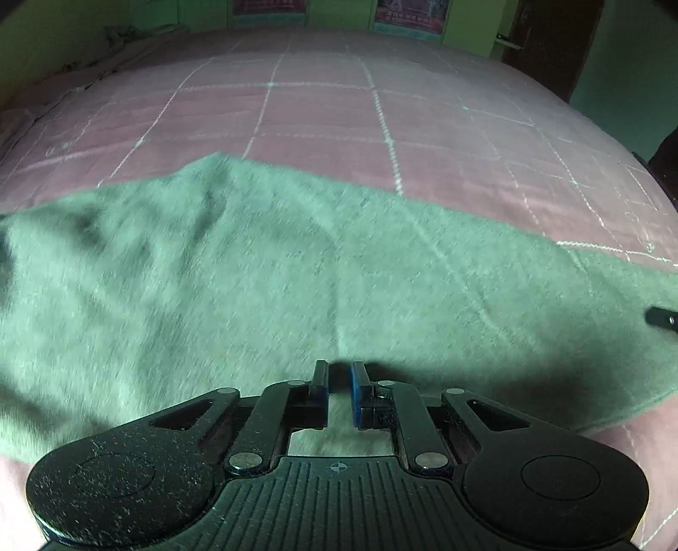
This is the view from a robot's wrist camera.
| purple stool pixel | Not in view |
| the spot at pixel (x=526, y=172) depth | 34 cm |
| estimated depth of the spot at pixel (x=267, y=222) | 22 cm |
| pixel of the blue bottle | Not in frame |
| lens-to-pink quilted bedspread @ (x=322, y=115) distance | 36 cm |
